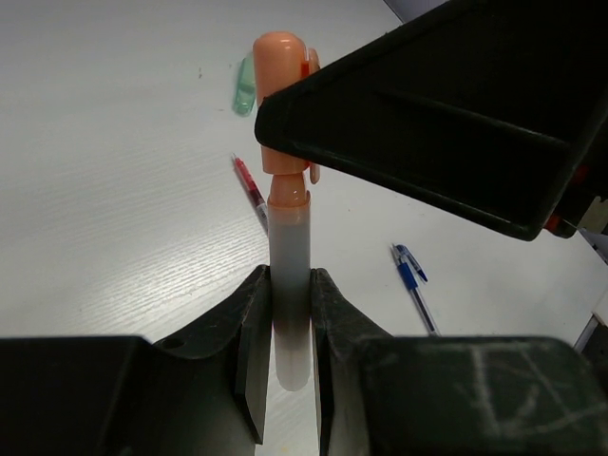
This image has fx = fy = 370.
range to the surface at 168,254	30.6 cm.
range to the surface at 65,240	27.9 cm.
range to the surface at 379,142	9.7 cm.
